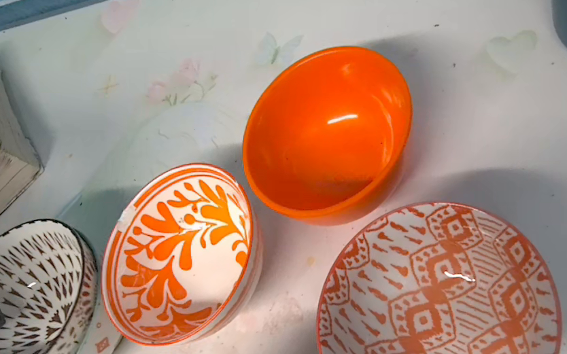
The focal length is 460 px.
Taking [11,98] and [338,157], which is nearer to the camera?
[338,157]

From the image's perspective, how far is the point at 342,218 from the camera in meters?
0.276

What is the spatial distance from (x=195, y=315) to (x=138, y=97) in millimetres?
242

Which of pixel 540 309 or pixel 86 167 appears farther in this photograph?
pixel 86 167

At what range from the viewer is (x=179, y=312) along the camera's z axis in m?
0.321

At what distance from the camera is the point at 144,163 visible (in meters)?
0.443

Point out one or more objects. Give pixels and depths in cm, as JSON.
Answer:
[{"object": "diamond-patterned orange bowl", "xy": [439, 325], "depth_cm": 24.9}]

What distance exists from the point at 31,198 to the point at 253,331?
30.1 centimetres

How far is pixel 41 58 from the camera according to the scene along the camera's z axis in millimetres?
602

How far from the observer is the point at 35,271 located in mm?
362

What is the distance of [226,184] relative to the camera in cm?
31.4

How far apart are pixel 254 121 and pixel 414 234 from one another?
0.423 feet

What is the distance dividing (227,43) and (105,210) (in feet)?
0.597

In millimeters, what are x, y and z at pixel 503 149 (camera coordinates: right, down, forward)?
(145, -16, 288)

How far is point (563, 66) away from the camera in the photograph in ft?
0.966

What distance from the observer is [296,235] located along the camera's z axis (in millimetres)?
332

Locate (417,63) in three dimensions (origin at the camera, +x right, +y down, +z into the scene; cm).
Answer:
(10.4, -7.8, 35.1)
